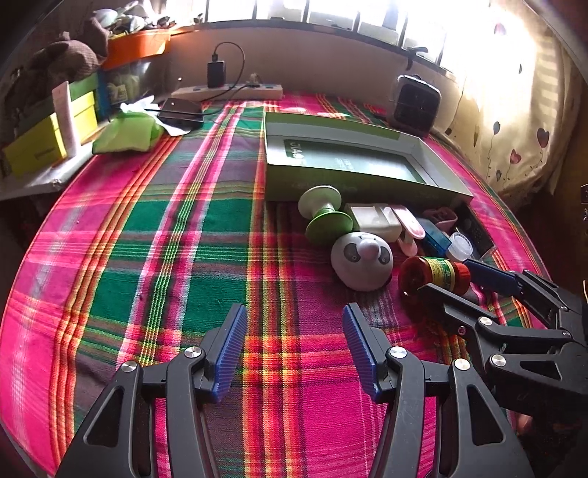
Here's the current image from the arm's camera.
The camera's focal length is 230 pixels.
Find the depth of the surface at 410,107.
36.8 centimetres
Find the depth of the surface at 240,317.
10.6 centimetres
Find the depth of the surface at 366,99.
52.9 centimetres
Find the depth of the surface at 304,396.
9.9 centimetres
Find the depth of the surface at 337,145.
27.9 centimetres
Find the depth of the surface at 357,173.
17.0 centimetres
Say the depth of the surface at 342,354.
11.6 centimetres
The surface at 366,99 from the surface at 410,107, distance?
21.2 centimetres
